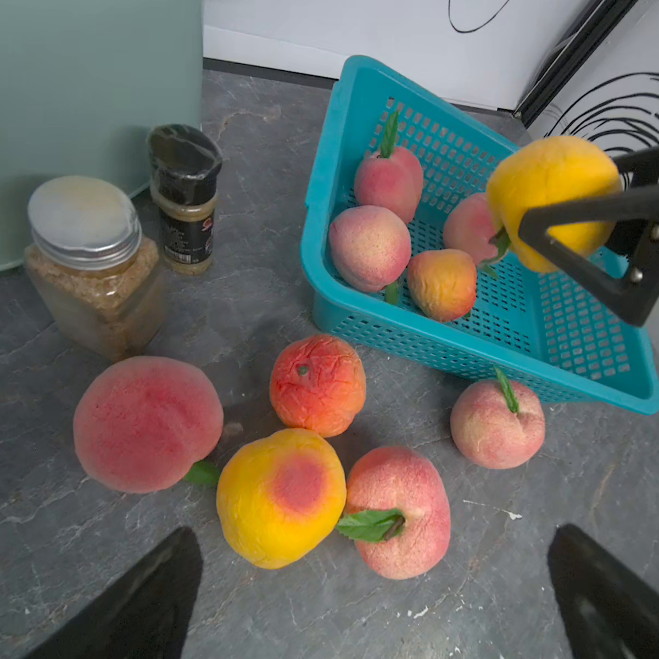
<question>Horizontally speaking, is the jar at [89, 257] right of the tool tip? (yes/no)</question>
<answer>no</answer>
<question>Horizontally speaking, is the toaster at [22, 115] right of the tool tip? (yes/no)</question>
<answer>no</answer>
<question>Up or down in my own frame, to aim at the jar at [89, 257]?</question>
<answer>up</answer>
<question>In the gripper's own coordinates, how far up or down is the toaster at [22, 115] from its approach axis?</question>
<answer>up 96 mm</answer>
